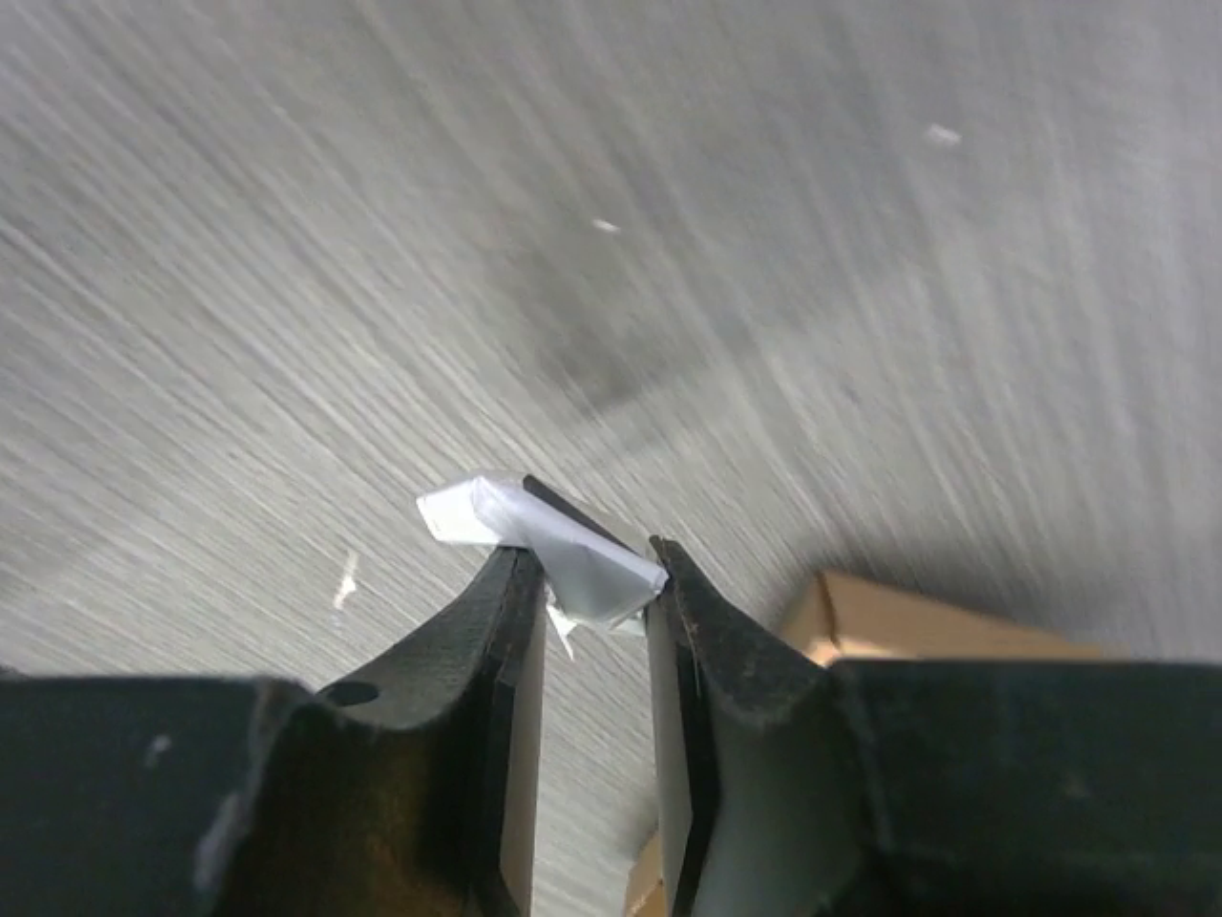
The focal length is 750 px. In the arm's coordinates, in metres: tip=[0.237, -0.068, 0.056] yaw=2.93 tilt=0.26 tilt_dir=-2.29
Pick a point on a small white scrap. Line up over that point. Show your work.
Small white scrap: at (346, 591)
Going straight down, the gripper lands at: (595, 554)
Error right in the picture ≈ -0.067 m
Error up in the picture ≈ -0.056 m
Picture right, in the arm's axes = (cos(yaw), sin(yaw)) = (cos(2.93), sin(2.93)) = (-0.978, 0.210)
Picture up, in the arm's axes = (-sin(yaw), cos(yaw)) = (-0.210, -0.978)
Move = error right × picture right + error up × picture up = -0.067 × (-0.978, 0.210) + (-0.056) × (-0.210, -0.978) = (0.077, 0.041) m
New position = tip + move = (0.237, -0.068) + (0.077, 0.041) = (0.314, -0.027) m
Distance to move = √(0.077² + 0.041²) = 0.087 m
Lined up to begin with (within 0.02 m)? 0.087 ≥ 0.02, so no
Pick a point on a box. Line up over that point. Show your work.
Box: at (846, 616)
Going straight down, the gripper lands at: (595, 554)
Error right in the picture ≈ 0.077 m
Error up in the picture ≈ -0.063 m
Picture right, in the arm's axes = (cos(yaw), sin(yaw)) = (cos(2.93), sin(2.93)) = (-0.978, 0.210)
Picture up, in the arm's axes = (-sin(yaw), cos(yaw)) = (-0.210, -0.978)
Move = error right × picture right + error up × picture up = 0.077 × (-0.978, 0.210) + (-0.063) × (-0.210, -0.978) = (-0.062, 0.078) m
New position = tip + move = (0.237, -0.068) + (-0.062, 0.078) = (0.175, 0.010) m
Distance to move = √((-0.062)² + 0.078²) = 0.100 m
Lined up to begin with (within 0.02 m)? 0.100 ≥ 0.02, so no
